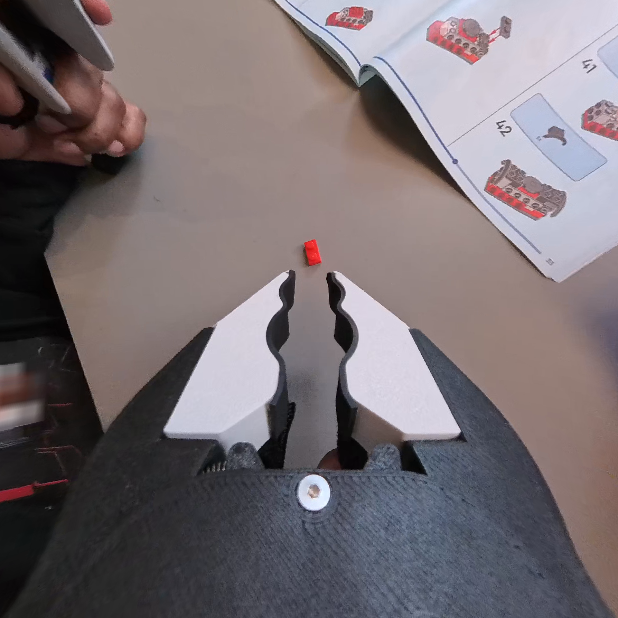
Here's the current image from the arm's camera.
The camera sees the spot at pixel x=551, y=85 at a depth of 16 cm.
The depth of the spot at pixel x=320, y=443 is 16 cm.
The spot at pixel x=318, y=357 lies at roughly 17 cm from the camera.
Going straight from the spot at pixel x=551, y=85 to the spot at pixel x=320, y=443 covers 25 cm.
